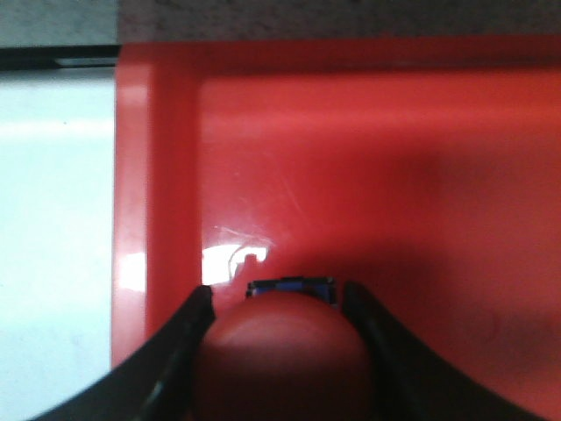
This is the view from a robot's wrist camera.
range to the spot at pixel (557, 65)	17.6 cm
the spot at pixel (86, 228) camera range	17.8 cm
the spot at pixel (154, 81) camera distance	15.1 cm
